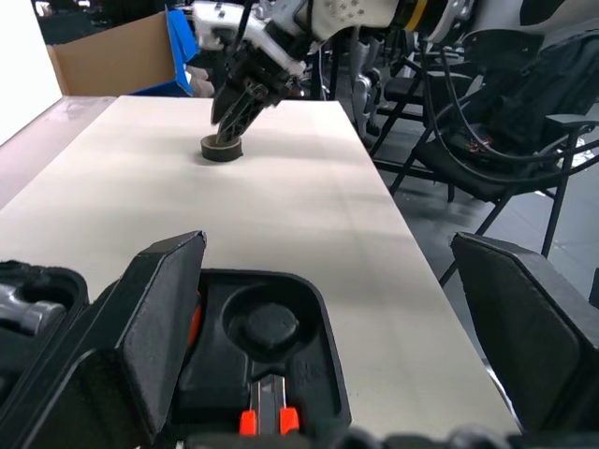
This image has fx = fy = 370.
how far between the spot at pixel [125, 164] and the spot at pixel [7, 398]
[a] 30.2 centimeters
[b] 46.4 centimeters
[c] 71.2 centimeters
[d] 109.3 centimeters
a
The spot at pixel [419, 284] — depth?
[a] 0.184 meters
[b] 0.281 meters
b
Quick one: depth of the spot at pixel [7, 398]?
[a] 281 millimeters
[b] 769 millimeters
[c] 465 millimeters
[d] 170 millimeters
d
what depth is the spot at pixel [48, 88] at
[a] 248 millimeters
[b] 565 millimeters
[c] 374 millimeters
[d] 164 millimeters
b
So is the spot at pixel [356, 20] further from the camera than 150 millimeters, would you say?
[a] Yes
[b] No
a
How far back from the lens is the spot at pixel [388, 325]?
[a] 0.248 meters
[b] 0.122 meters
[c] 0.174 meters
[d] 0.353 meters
a
